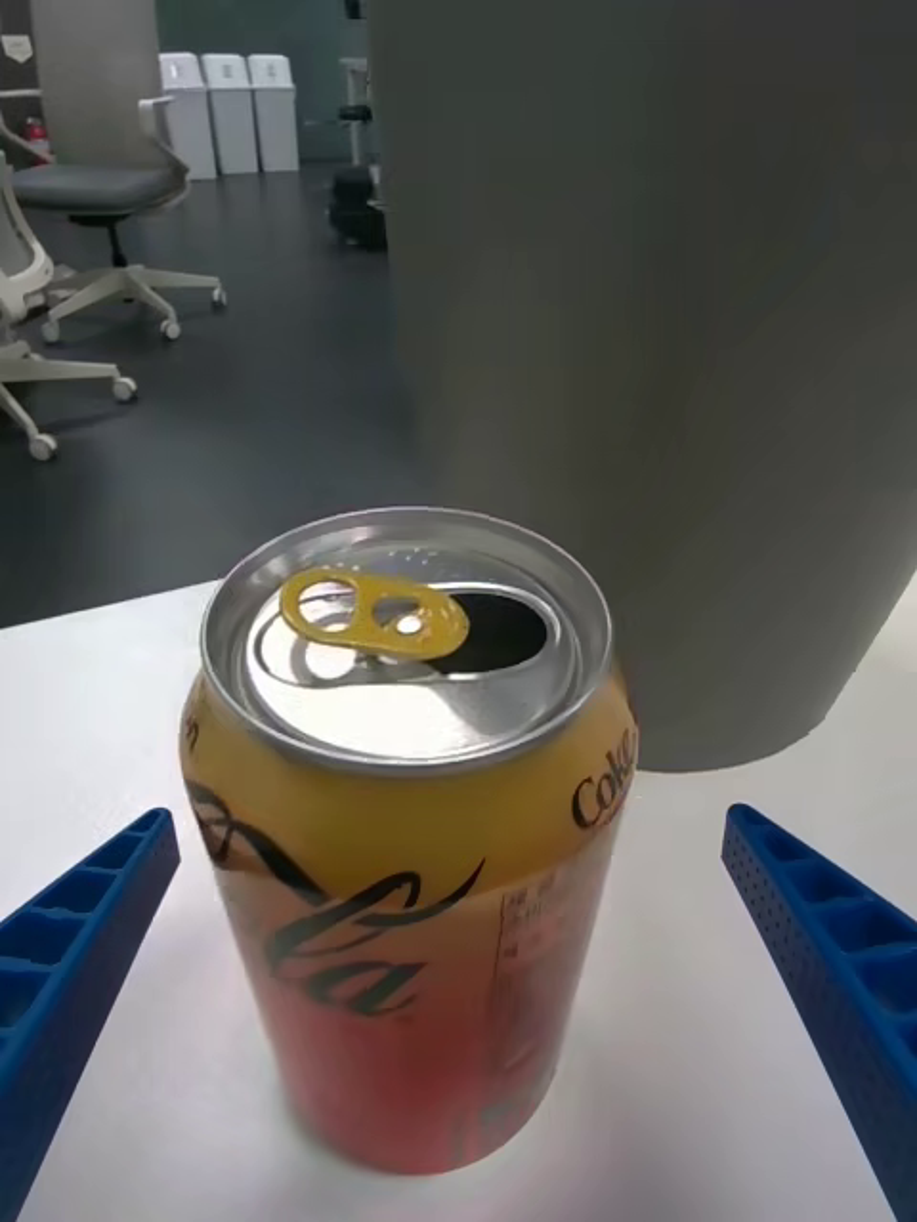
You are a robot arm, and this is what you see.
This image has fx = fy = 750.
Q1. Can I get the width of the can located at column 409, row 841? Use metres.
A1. 0.058 m wide.

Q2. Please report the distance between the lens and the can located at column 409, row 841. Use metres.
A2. 0.085 m, roughly.

